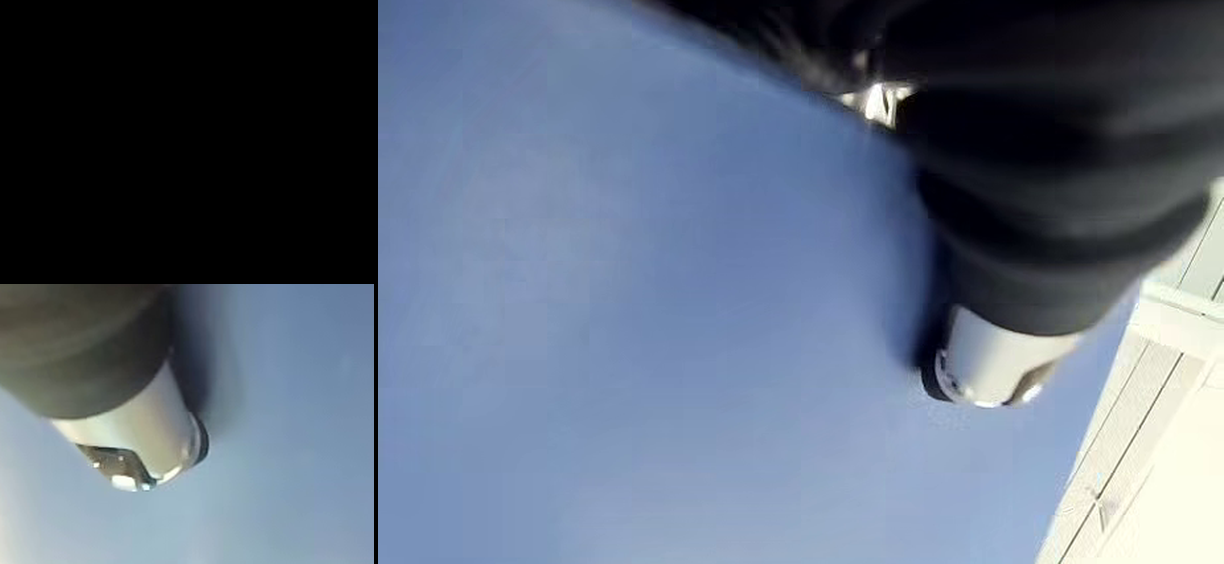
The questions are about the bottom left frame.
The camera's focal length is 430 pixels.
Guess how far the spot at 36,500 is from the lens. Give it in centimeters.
Approximately 15.3 centimeters.
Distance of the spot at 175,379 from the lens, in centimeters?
Approximately 8.8 centimeters.
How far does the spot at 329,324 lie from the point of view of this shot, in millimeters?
Approximately 76 millimeters.
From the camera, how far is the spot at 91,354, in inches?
Approximately 2.5 inches.
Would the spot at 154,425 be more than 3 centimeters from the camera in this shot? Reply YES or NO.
YES.
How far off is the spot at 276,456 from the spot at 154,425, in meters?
Approximately 0.038 meters.
